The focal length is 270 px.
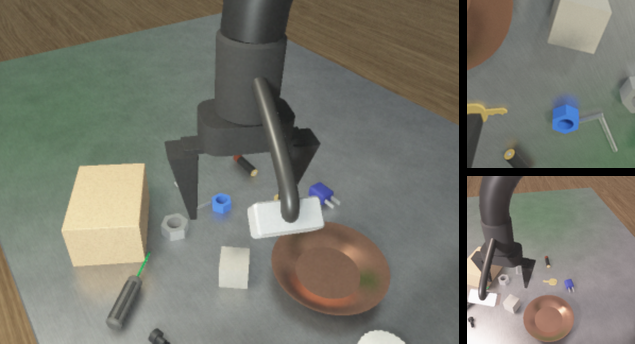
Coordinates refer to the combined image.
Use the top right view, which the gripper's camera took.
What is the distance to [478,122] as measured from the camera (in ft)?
0.40

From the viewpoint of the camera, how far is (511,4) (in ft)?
0.60

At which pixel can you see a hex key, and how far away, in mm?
(603,125), 291 mm

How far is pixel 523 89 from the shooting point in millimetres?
265

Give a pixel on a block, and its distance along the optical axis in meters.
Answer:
(578, 17), 0.173 meters

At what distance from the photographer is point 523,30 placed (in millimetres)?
220
